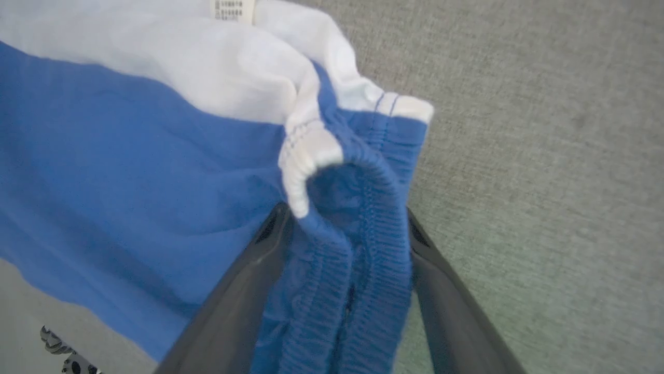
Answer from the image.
Question: Please compare point <242, 333> and point <361, 67> and say which is nearer to the camera.
A: point <361, 67>
B: point <242, 333>
Answer: B

Question: So is point <410, 163> further from the camera than 5 inches, would you say?
A: No
B: Yes
Answer: A

Question: how far is point <53, 84> from point <361, 67> in real life
A: 2 inches
B: 4 inches
C: 7 inches
Answer: C

Question: Does the camera see point <505, 70> at a greater distance than point <53, 84>?
A: No
B: Yes
Answer: A

Question: How much distance lies between point <410, 163> and point <242, 333>, point to point, in inches? No need to be exact.
Answer: 3 inches

Question: How far do you reckon point <469, 177> is from point <398, 13>?
A: 11 inches
B: 5 inches
C: 3 inches
D: 23 inches
Answer: C

